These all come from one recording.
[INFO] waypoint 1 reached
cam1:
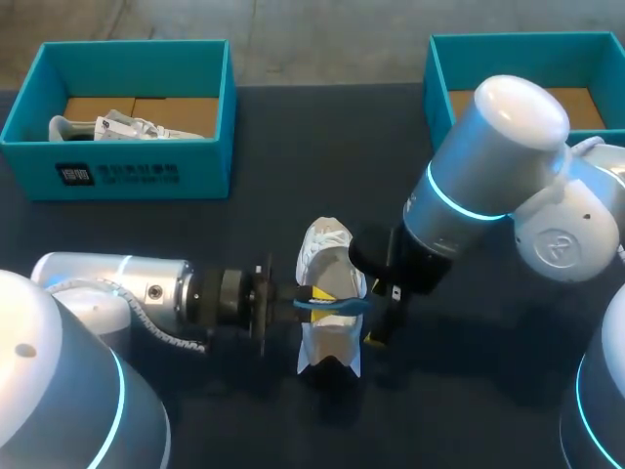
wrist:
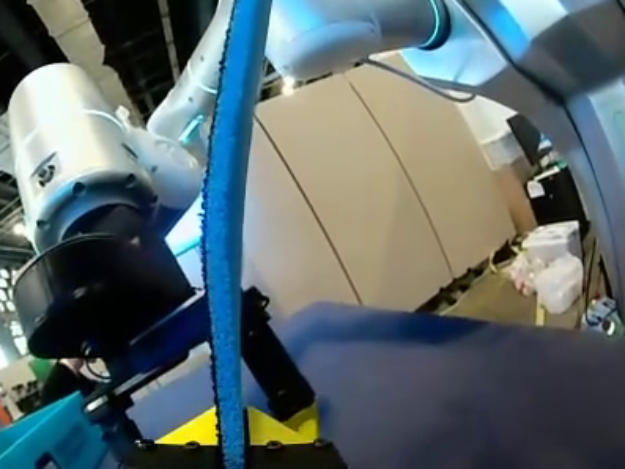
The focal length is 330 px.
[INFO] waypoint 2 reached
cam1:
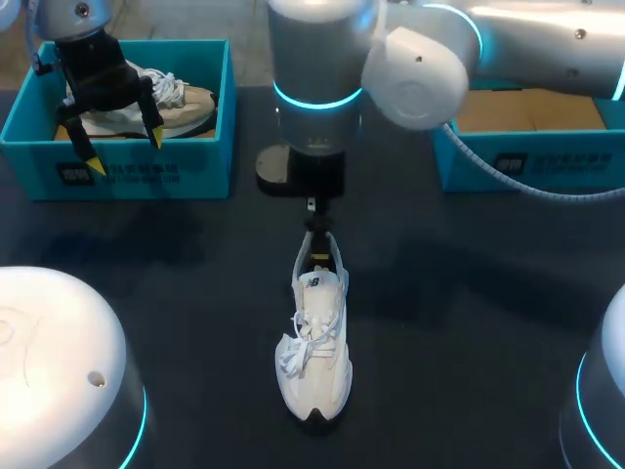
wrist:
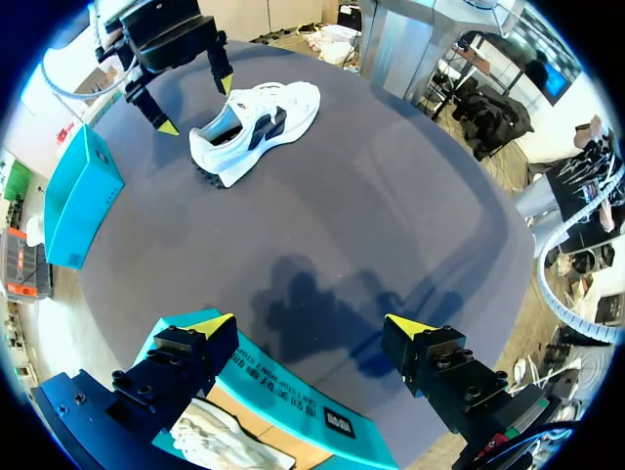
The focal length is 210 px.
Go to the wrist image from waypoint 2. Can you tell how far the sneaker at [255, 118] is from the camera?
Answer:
0.28 meters
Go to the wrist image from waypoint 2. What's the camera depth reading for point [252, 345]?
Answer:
0.28 meters
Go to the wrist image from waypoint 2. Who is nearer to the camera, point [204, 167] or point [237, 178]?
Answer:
point [204, 167]
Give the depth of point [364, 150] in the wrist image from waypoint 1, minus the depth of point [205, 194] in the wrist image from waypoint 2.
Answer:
2.04 meters
